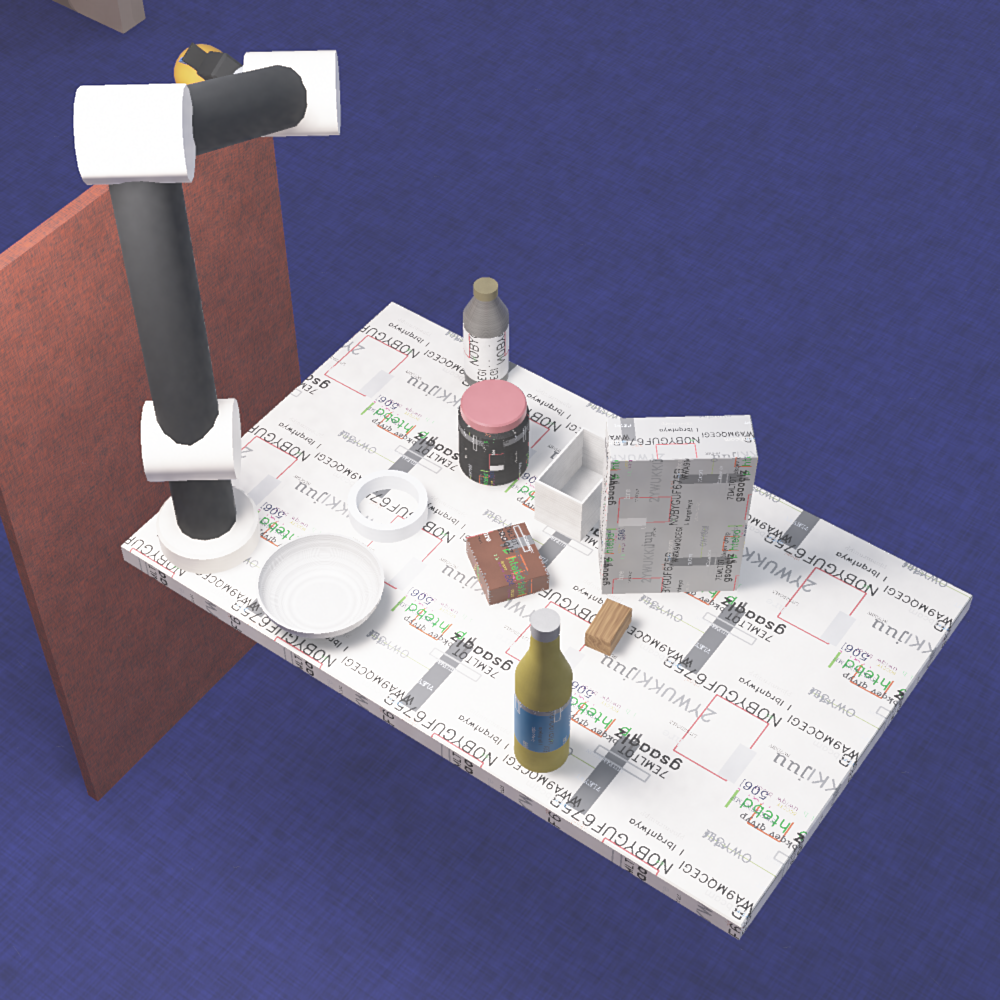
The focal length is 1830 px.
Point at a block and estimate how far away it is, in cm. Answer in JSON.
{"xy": [608, 627], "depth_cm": 205.8}
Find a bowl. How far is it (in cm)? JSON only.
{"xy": [320, 585], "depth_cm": 212.6}
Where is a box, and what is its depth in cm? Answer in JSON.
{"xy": [675, 503], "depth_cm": 200.5}
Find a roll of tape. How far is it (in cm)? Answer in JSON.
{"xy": [383, 483], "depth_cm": 222.1}
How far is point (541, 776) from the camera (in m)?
1.961
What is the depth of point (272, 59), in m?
1.992
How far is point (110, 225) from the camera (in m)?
2.202
